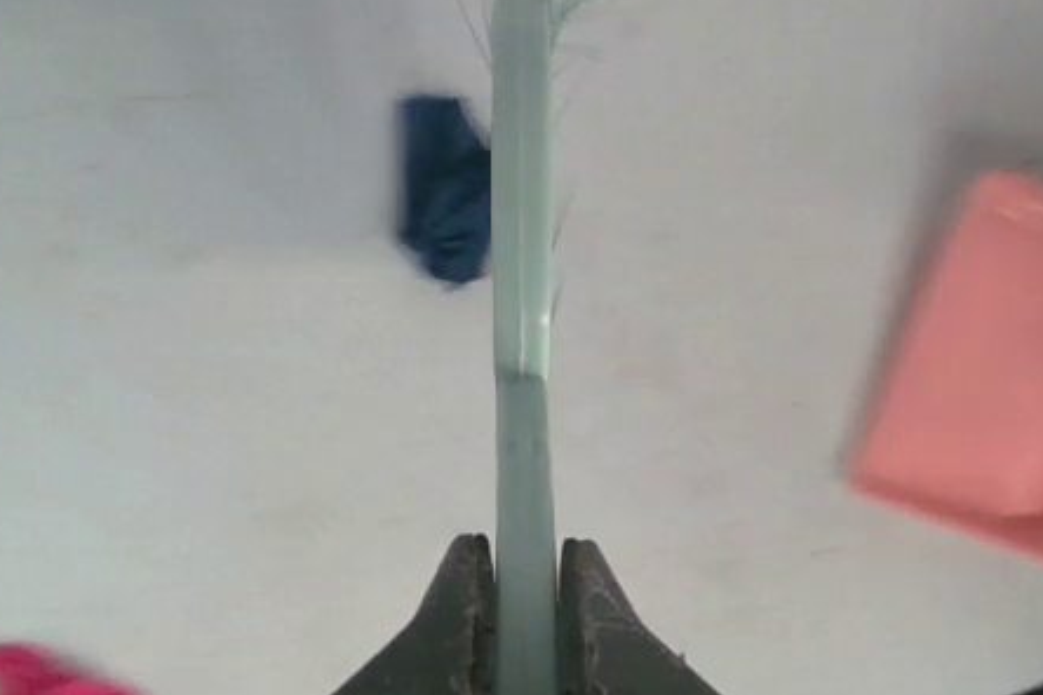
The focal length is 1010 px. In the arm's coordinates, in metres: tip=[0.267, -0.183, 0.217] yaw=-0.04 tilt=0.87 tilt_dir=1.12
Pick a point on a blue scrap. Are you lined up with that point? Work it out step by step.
Blue scrap: at (447, 156)
Spot straight below the gripper: (281, 430)
Gap right in the picture ≈ 0.058 m
Gap up in the picture ≈ 0.093 m
Picture right, in the arm's axes = (cos(yaw), sin(yaw)) = (cos(-0.04), sin(-0.04)) = (0.999, -0.040)
Picture up, in the arm's axes = (-sin(yaw), cos(yaw)) = (0.040, 0.999)
Move = gap right · picture right + gap up · picture up = 0.058 · (0.999, -0.040) + 0.093 · (0.040, 0.999) = (0.062, 0.091) m
Goal = tip + move = (0.267, -0.183) + (0.062, 0.091) = (0.329, -0.092) m
Distance to move = √(0.062² + 0.091²) = 0.110 m
Lined up (within 0.02 m)? 0.110 ≥ 0.02, so no
